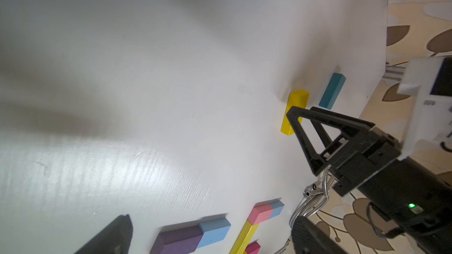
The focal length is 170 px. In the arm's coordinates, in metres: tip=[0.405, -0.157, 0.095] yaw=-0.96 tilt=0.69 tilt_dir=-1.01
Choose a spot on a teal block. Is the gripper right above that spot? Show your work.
Teal block: at (331, 91)
Where the gripper would land: (158, 157)
Offset right in the image ≈ 0.319 m
Offset up in the image ≈ 0.000 m
Image right, in the arm's axes = (cos(yaw), sin(yaw)) = (cos(-0.96), sin(-0.96)) = (0.574, -0.819)
Image up, in the arm's axes = (-sin(yaw), cos(yaw)) = (0.819, 0.574)
Move = offset right * image right + offset up * image up = 0.319 * (0.574, -0.819) + 0.000 * (0.819, 0.574) = (0.183, -0.261) m
Goal = tip + move = (0.405, -0.157) + (0.183, -0.261) = (0.588, -0.418) m
Distance to move = sqrt(0.183^2 + (-0.261)^2) = 0.319 m
Lined up (within 0.02 m)? 0.319 >= 0.02, so no
